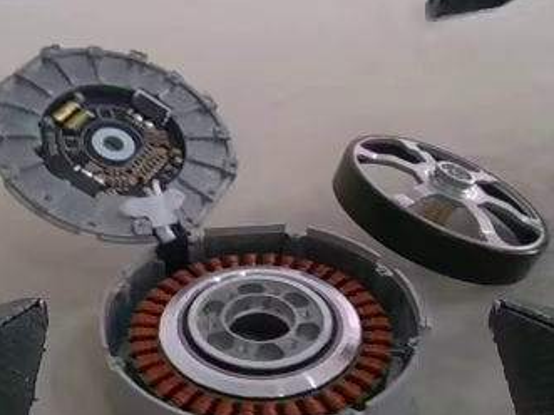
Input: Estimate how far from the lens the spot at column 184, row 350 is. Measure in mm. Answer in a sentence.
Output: Seen from the camera, the spot at column 184, row 350 lies at a depth of 158 mm.
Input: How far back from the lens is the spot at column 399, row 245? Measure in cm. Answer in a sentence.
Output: From the lens, the spot at column 399, row 245 is about 22.1 cm away.
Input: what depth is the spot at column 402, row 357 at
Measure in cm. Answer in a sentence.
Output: The estimated depth of the spot at column 402, row 357 from the camera is 17.2 cm.
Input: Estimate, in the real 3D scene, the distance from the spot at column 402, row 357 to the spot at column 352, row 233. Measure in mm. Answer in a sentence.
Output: A straight line from the spot at column 402, row 357 to the spot at column 352, row 233 would be 81 mm long.
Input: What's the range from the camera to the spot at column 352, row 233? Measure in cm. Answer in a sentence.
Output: Measured from the camera, the spot at column 352, row 233 is 24.8 cm away.
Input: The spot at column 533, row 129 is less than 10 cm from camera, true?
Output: No
